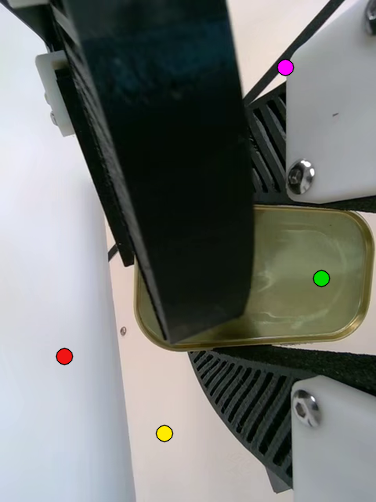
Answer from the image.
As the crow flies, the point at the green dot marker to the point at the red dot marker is 453 mm.
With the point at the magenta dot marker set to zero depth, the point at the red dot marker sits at 62 mm.
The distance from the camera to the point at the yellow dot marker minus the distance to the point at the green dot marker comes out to 257 mm.
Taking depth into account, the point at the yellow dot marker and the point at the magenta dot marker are 497 mm apart.
